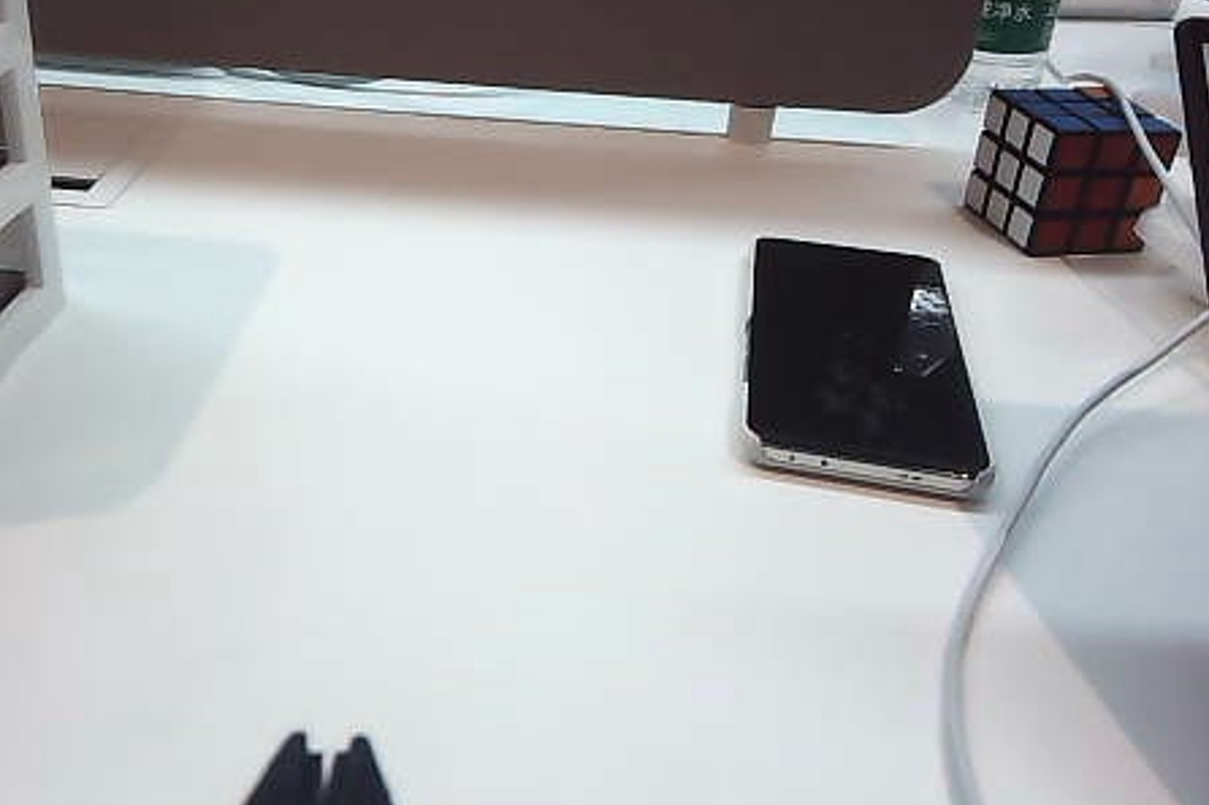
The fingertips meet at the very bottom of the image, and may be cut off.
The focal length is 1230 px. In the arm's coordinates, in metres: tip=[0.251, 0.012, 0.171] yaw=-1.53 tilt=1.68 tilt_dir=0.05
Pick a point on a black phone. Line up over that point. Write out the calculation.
Black phone: at (863, 361)
Going straight down, the gripper lands: below the picture
Offset right in the picture ≈ 0.159 m
Offset up in the picture ≈ 0.329 m
Picture right, in the arm's axes = (cos(yaw), sin(yaw)) = (cos(-1.53), sin(-1.53)) = (0.041, -0.999)
Picture up, in the arm's axes = (-sin(yaw), cos(yaw)) = (0.999, 0.041)
Move = offset right × picture right + offset up × picture up = 0.159 × (0.041, -0.999) + 0.329 × (0.999, 0.041) = (0.335, -0.145) m
Target = tip + move = (0.251, 0.012) + (0.335, -0.145) = (0.586, -0.133) m
Length of the move = √(0.335² + (-0.145)²) = 0.365 m
Already lined up (within 0.02 m)? 0.365 ≥ 0.02, so no
